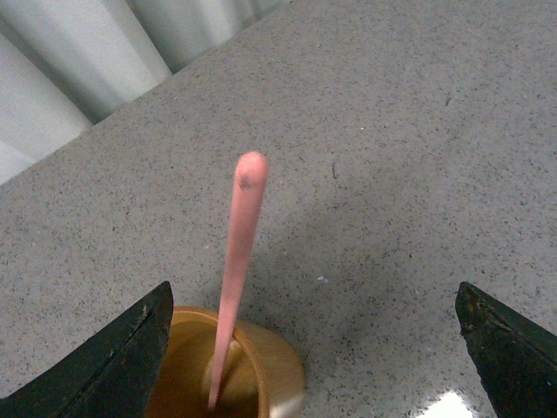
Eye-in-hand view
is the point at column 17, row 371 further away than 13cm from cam Yes
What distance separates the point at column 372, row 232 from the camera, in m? 0.287m
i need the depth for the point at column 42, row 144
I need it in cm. 37.1cm
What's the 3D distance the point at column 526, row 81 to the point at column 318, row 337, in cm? 29.9cm
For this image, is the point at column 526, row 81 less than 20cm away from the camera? No
